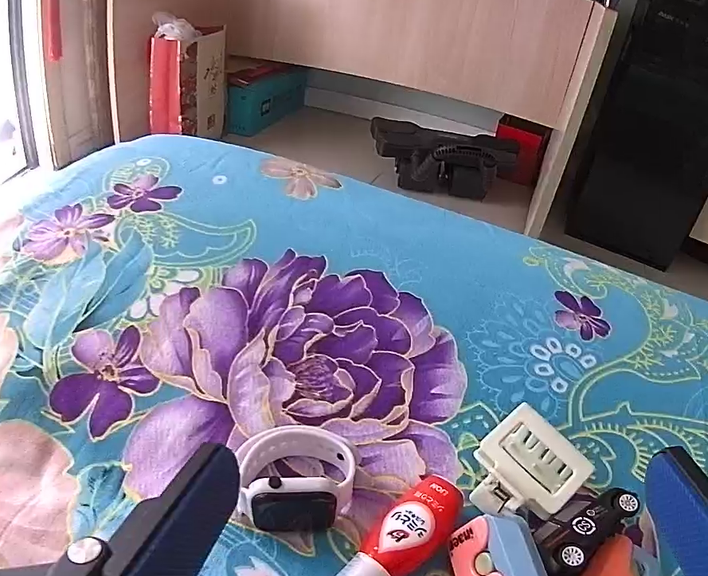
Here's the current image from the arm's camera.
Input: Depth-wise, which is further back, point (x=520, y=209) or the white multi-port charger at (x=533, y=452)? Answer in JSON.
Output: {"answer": "point (x=520, y=209)"}
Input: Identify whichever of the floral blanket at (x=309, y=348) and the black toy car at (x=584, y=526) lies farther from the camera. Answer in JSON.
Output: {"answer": "floral blanket"}
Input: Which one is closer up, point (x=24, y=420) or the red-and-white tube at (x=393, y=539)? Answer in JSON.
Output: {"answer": "red-and-white tube at (x=393, y=539)"}
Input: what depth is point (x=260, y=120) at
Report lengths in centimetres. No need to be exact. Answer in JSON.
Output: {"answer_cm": 151}
